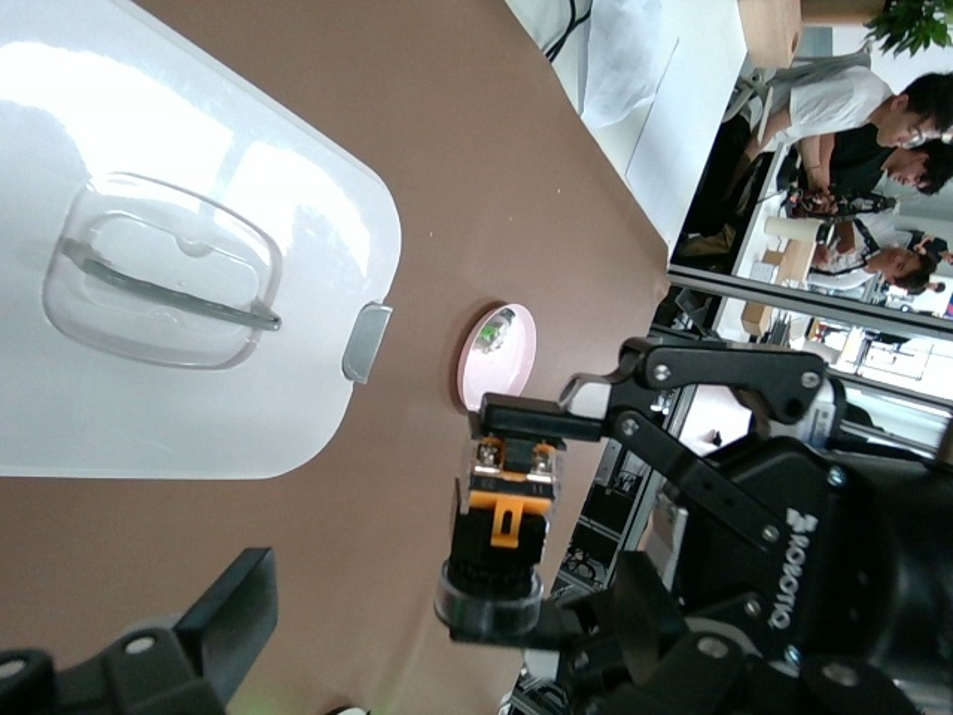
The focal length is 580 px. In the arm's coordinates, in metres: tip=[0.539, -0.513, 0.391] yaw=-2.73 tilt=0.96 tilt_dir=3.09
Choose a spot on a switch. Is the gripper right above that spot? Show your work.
Switch: at (505, 514)
Spot straight below the gripper: (100, 365)
Offset right in the picture ≈ 0.026 m
Offset up in the picture ≈ 0.008 m (measured parallel to the ground, though from here the point appears below the landing spot)
Picture right, in the arm's axes = (cos(yaw), sin(yaw)) = (cos(-2.73), sin(-2.73)) = (-0.916, -0.400)
Picture up, in the arm's axes = (-sin(yaw), cos(yaw)) = (0.400, -0.916)
Move = offset right × picture right + offset up × picture up = 0.026 × (-0.916, -0.400) + 0.008 × (0.400, -0.916) = (-0.021, -0.018) m
Target = tip + move = (0.539, -0.513) + (-0.021, -0.018) = (0.518, -0.531) m
Distance to move = √((-0.021)² + (-0.018)²) = 0.028 m
Lined up (within 0.02 m)? 0.028 ≥ 0.02, so no
